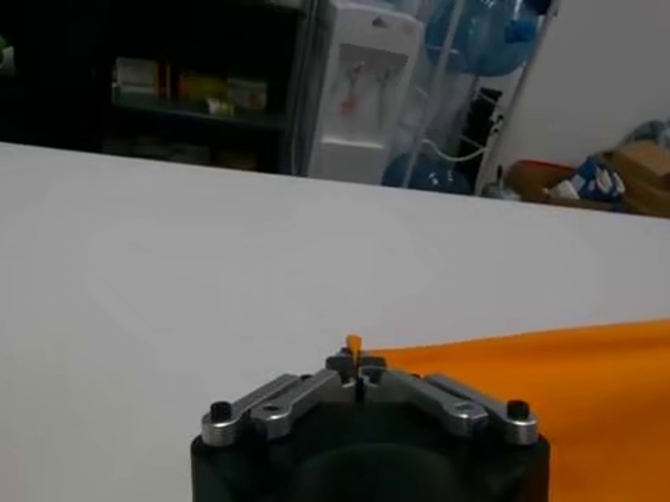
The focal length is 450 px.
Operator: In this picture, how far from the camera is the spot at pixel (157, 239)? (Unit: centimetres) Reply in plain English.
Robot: The range from the camera to the spot at pixel (157, 239) is 35.0 centimetres.
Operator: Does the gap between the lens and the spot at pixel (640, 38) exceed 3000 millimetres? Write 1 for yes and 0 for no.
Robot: 0
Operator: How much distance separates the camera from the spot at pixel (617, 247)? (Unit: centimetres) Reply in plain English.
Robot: Along the camera's viewing axis, the spot at pixel (617, 247) is 51.8 centimetres out.
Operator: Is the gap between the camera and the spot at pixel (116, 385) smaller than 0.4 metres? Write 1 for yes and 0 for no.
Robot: 1
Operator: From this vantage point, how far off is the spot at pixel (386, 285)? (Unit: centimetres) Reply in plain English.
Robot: The spot at pixel (386, 285) appears at a camera distance of 36.5 centimetres.
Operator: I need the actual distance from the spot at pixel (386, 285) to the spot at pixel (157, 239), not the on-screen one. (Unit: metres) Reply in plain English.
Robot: The Euclidean distance from the spot at pixel (386, 285) to the spot at pixel (157, 239) measures 0.186 metres.
